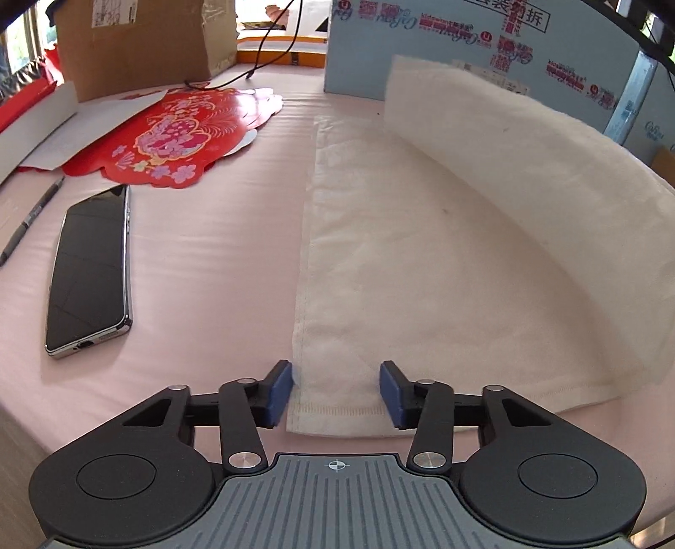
- How much farther than the white non-woven shopping bag located at (422, 262) is the red paper cut-out located at (177, 135) from the camera?
- 8.3cm.
- farther from camera: the point at (316, 70) or the point at (285, 304)?
- The point at (316, 70).
- Tell me the distance between the camera and the light blue box located at (484, 46).
- 30.4cm.
- How far into the scene is the black phone located at (90, 270), counting from the camera?
- 17.9cm.
- Compute the depth of the point at (506, 320) in camera coordinates.
- 19.6cm.
- Is the point at (168, 363) nearer to the camera than the point at (141, 283), or the other way round?
- The point at (168, 363).
